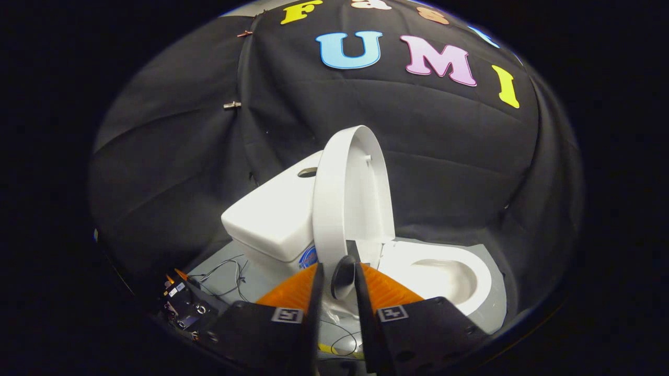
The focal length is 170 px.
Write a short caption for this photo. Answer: Robot gripper working at a white toilet
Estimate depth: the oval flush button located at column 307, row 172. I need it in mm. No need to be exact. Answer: 328 mm
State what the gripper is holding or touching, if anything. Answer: The gripper's fingers appear to be at the lower edge of a raised white piece, but contact is not clear.
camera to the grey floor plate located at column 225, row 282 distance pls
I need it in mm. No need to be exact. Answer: 749 mm
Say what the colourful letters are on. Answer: The colourful letters are on the black fabric backdrop.
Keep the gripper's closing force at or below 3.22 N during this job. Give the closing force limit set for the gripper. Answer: 3.22 N
